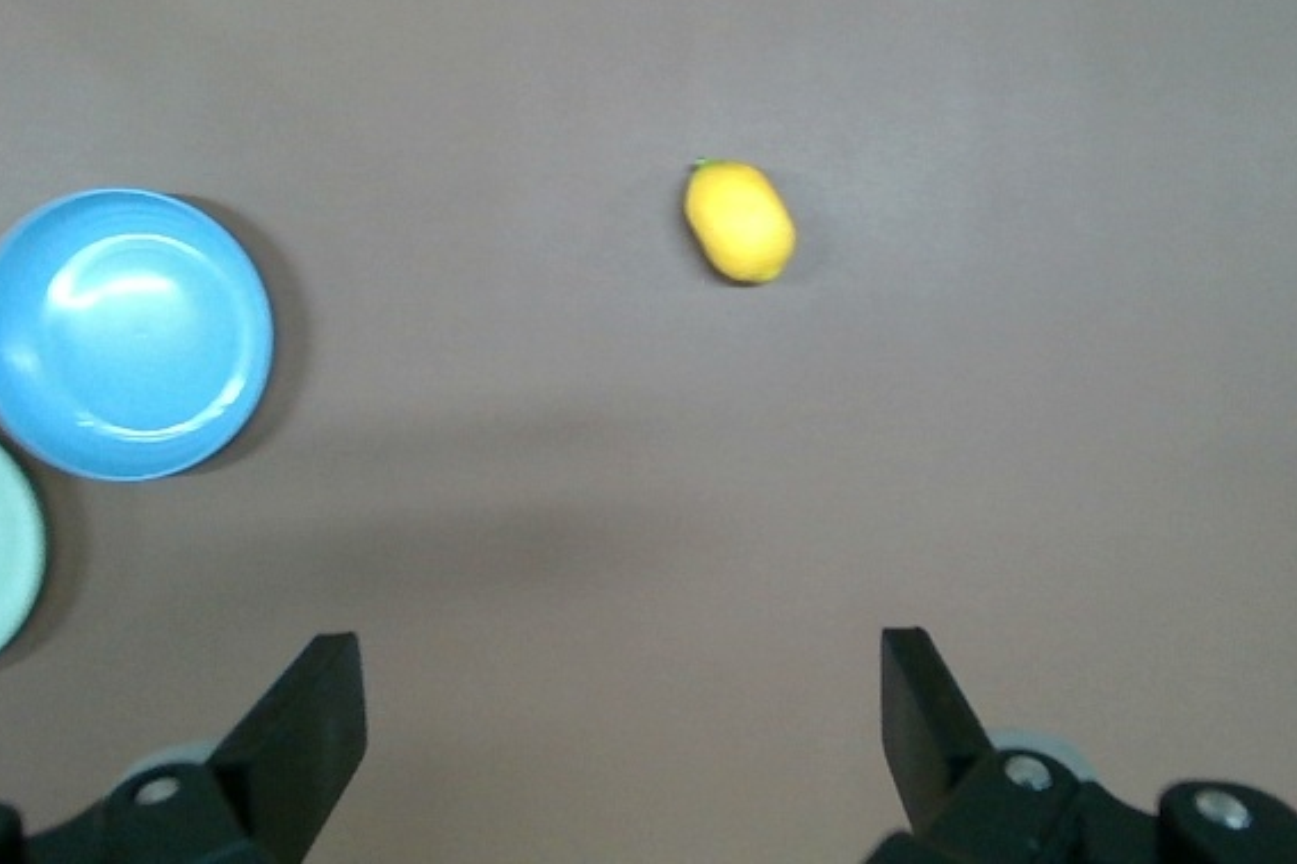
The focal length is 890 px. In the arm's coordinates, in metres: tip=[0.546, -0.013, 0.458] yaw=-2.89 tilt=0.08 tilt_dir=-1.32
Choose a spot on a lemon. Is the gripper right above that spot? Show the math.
Lemon: pixel (739, 219)
Spot straight below the gripper: (661, 384)
Offset right in the image ≈ 0.052 m
Offset up in the image ≈ 0.110 m
Image right, in the arm's axes = (cos(yaw), sin(yaw)) = (cos(-2.89), sin(-2.89)) = (-0.969, -0.249)
Image up, in the arm's axes = (-sin(yaw), cos(yaw)) = (0.249, -0.969)
Move = offset right · image right + offset up · image up = 0.052 · (-0.969, -0.249) + 0.110 · (0.249, -0.969) = (-0.023, -0.120) m
Goal = tip + move = (0.546, -0.013) + (-0.023, -0.120) = (0.523, -0.133) m
Length of the move = √((-0.023)² + (-0.120)²) = 0.122 m
Lined up (within 0.02 m)? 0.122 ≥ 0.02, so no
